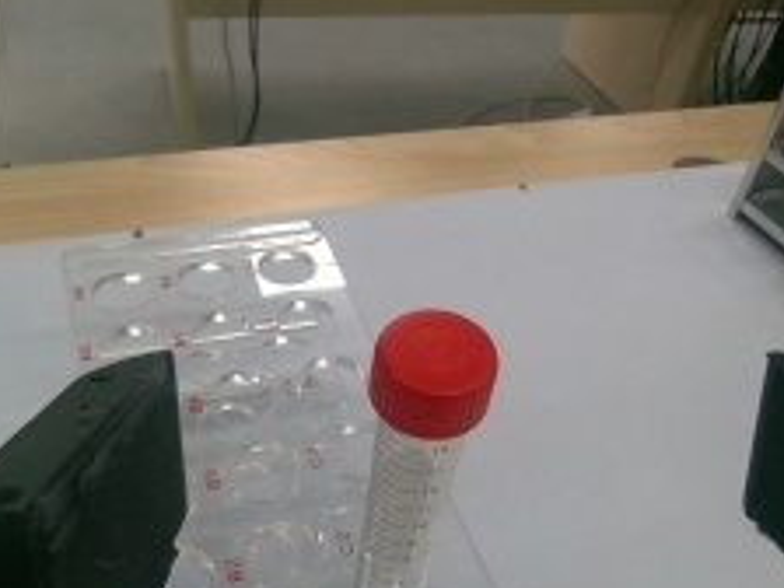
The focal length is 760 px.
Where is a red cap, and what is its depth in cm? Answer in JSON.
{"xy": [432, 376], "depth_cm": 12.3}
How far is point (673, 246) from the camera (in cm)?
38.2
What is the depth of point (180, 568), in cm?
15.9
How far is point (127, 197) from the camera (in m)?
0.40
